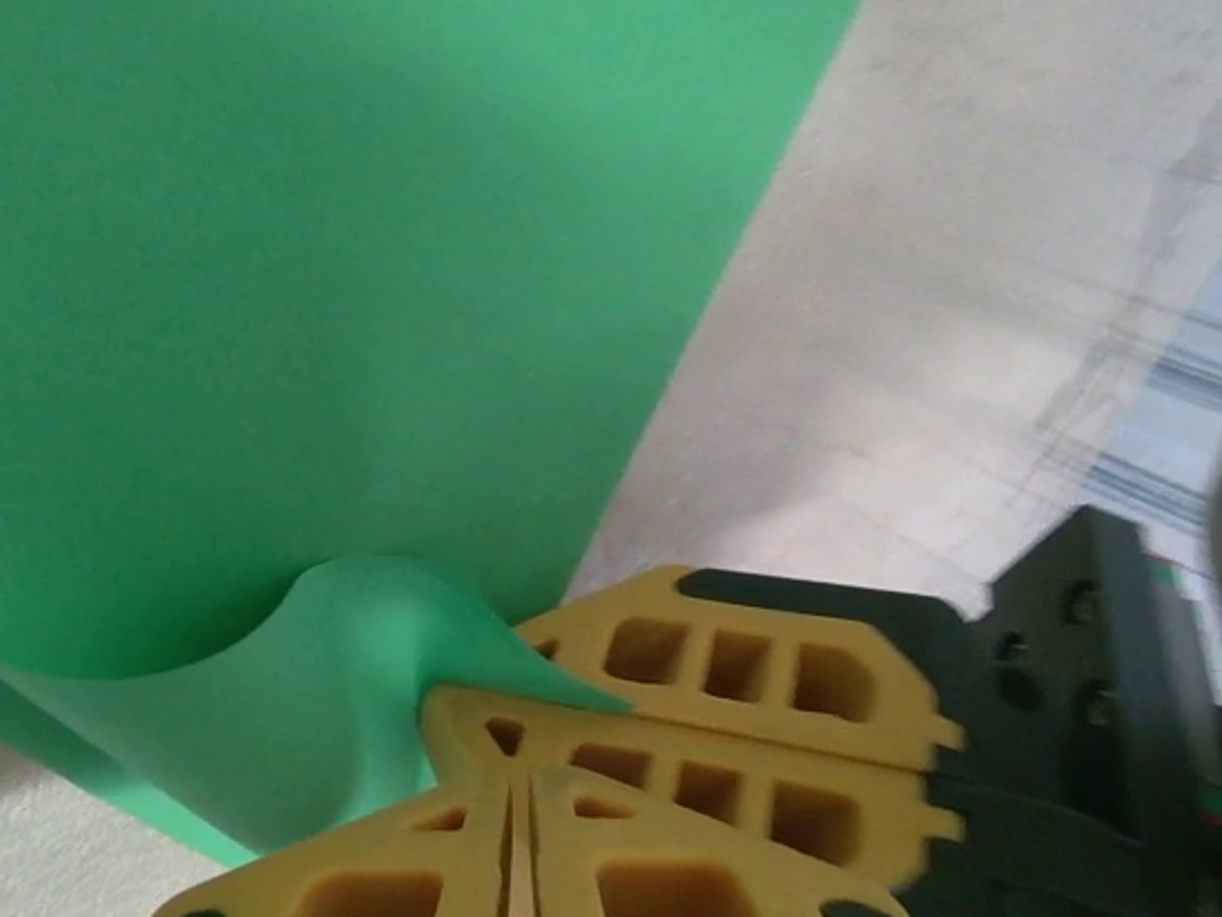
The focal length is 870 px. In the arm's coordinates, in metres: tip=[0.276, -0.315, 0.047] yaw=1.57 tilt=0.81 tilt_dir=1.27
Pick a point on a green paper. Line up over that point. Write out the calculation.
Green paper: pixel (226, 275)
Where the gripper would land: (375, 679)
Offset right in the image ≈ -0.006 m
Offset up in the image ≈ 0.053 m
Image right, in the arm's axes = (cos(yaw), sin(yaw)) = (cos(1.57), sin(1.57)) = (0.001, 1.000)
Image up, in the arm's axes = (-sin(yaw), cos(yaw)) = (-1.000, 0.001)
Move = offset right × image right + offset up × image up = -0.006 × (0.001, 1.000) + 0.053 × (-1.000, 0.001) = (-0.053, -0.006) m
New position = tip + move = (0.276, -0.315) + (-0.053, -0.006) = (0.223, -0.321) m
Length of the move = √((-0.053)² + (-0.006)²) = 0.053 m
Already lined up (within 0.02 m)? 0.053 ≥ 0.02, so no
